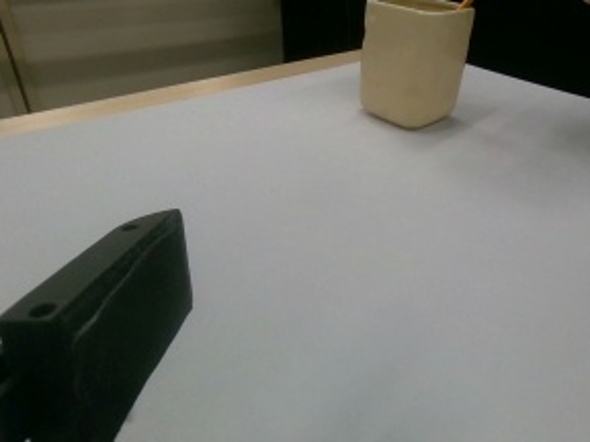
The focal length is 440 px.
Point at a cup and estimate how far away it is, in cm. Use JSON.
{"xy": [416, 27], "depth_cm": 37.8}
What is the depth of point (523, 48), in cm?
84.4
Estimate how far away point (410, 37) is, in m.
0.385
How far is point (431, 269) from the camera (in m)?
0.262
